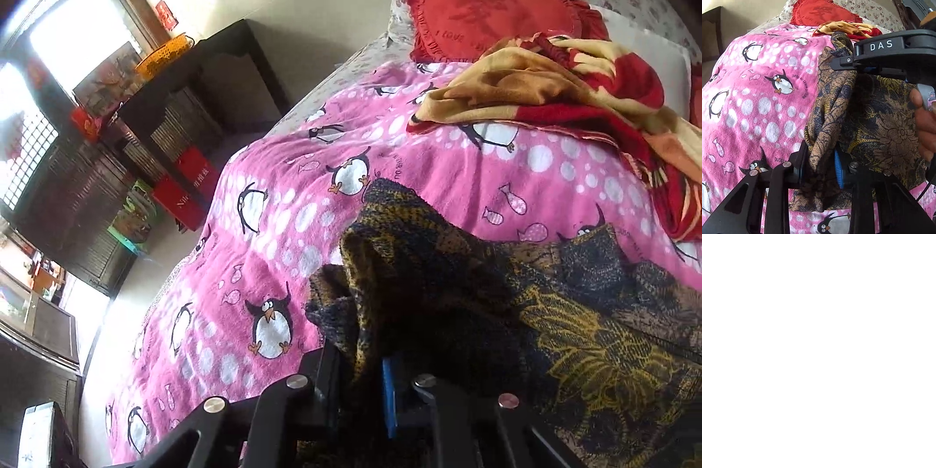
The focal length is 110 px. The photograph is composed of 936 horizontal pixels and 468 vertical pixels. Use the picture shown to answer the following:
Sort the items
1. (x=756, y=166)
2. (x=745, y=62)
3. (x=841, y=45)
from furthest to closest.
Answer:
(x=745, y=62)
(x=841, y=45)
(x=756, y=166)

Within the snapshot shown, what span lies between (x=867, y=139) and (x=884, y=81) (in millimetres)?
151

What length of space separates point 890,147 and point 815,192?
0.427ft

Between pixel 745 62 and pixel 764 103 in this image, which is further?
pixel 745 62

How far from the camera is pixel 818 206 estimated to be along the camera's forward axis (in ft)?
0.28

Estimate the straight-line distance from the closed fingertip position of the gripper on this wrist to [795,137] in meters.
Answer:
0.03

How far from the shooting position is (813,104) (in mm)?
168

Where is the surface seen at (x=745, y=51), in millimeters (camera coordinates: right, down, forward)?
(-170, -151, 180)

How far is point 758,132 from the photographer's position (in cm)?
12.5

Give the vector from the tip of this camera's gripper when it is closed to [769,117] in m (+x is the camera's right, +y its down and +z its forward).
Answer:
(-0.066, -0.035, 0.006)

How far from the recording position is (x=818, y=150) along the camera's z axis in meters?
0.10

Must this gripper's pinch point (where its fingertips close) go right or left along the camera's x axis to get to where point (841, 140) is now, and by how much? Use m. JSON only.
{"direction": "right", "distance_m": 0.030}

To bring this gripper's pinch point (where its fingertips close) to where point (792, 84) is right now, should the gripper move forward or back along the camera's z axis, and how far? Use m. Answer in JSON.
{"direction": "forward", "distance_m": 0.045}

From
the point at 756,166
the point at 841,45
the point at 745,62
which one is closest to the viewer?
the point at 756,166

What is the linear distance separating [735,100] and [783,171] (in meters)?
0.12

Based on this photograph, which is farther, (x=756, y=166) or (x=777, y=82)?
(x=777, y=82)

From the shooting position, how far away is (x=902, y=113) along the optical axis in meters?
0.19

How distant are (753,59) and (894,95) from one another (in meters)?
0.32

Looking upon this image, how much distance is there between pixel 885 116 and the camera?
17.5 centimetres

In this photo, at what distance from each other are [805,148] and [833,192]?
0.209ft

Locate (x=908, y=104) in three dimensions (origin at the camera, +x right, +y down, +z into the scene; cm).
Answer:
(22.0, -3.1, 20.9)

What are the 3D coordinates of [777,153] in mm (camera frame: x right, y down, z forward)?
(-51, 45, 125)

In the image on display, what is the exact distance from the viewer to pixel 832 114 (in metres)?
0.11

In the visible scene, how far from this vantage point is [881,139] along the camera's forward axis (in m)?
0.15

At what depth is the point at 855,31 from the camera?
0.25 metres

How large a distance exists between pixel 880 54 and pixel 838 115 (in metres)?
0.07

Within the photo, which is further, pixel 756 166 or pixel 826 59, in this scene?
pixel 826 59
